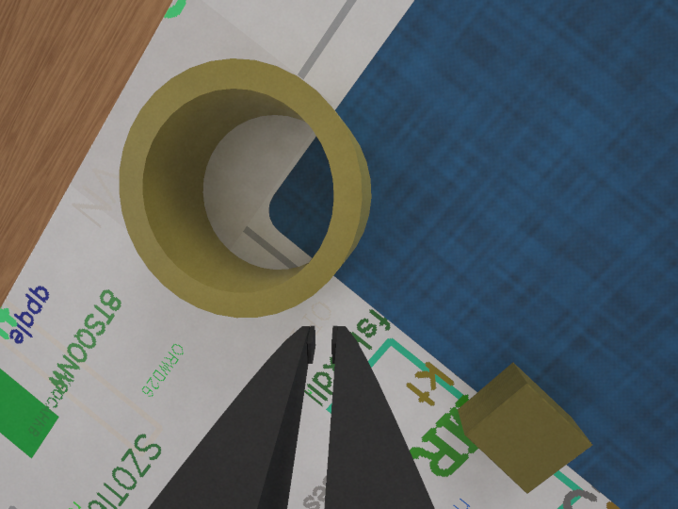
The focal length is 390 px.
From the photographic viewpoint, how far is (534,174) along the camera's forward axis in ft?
0.570

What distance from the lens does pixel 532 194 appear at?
175 mm

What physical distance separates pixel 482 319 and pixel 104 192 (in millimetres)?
206

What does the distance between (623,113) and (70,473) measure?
35.6cm

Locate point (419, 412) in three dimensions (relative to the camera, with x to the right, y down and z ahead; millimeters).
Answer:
(41, 81, 199)

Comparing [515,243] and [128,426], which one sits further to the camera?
[128,426]

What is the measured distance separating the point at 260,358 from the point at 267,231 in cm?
6.9

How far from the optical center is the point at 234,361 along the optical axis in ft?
0.692

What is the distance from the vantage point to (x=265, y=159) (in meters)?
0.191

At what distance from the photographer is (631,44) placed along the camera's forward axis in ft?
0.526

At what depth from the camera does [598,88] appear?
0.165m

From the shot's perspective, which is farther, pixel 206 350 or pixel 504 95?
pixel 206 350

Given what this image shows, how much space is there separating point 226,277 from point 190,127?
65 mm

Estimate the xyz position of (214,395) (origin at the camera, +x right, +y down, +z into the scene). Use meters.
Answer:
(-0.070, 0.079, 0.216)

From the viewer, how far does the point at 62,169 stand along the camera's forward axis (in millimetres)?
1173

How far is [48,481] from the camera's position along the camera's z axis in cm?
24.4

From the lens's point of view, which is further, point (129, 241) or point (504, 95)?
point (129, 241)
